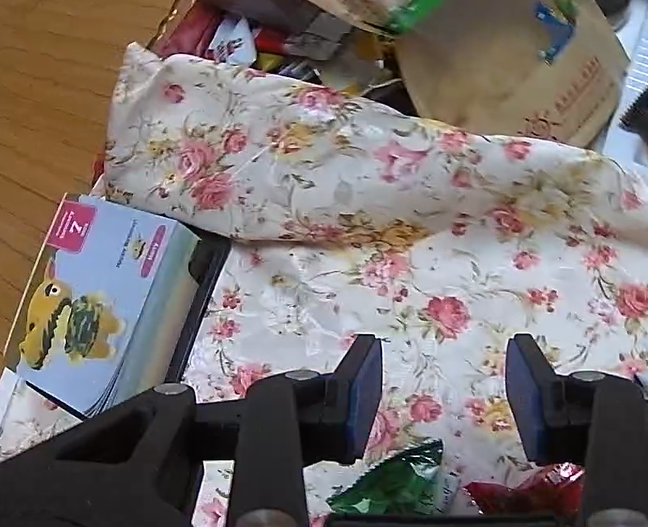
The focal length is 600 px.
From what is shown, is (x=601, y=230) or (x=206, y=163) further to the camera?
(x=206, y=163)

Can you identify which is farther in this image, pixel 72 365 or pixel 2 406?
pixel 2 406

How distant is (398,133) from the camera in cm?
31.4

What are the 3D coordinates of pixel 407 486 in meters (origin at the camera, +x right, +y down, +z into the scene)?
(0.039, 0.115, 0.291)

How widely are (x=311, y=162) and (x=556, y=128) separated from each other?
0.142 meters

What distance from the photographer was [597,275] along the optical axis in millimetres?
329

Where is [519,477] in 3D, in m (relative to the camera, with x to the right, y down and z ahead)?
(0.102, 0.120, 0.303)

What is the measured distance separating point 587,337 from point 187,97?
0.939ft

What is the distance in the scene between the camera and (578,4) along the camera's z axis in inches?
13.41

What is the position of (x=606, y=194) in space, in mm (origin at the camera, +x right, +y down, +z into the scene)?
(157, -38, 306)

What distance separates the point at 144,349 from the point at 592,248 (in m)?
0.280

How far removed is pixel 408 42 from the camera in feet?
0.986

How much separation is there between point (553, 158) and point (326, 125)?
0.423 feet

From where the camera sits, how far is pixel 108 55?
39.07 inches

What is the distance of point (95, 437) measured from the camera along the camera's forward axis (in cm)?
8.7

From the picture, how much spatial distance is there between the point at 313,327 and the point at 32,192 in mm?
750

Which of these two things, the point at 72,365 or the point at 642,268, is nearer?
the point at 642,268

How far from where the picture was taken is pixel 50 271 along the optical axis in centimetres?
39.0

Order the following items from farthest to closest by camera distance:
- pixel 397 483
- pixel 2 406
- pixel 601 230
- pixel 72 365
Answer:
pixel 2 406 > pixel 72 365 > pixel 601 230 > pixel 397 483

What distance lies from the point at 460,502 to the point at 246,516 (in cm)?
27.4

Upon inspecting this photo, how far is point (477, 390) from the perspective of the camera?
0.327m

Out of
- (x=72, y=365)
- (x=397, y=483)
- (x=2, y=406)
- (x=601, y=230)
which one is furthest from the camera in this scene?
(x=2, y=406)

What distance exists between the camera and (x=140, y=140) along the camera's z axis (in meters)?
0.381
